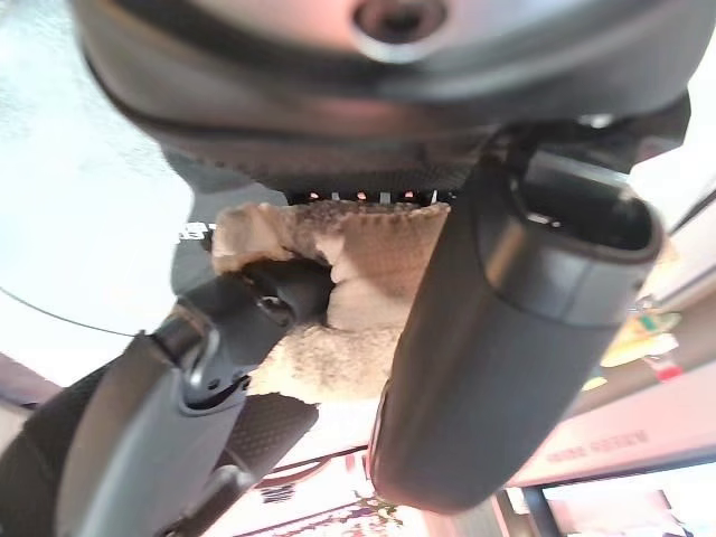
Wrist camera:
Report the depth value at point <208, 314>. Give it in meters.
~0.098 m.
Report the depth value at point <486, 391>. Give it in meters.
~0.069 m.
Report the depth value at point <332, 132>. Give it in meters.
~0.068 m.
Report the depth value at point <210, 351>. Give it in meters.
~0.100 m.
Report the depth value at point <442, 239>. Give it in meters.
~0.072 m.
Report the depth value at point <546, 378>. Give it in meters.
~0.066 m.
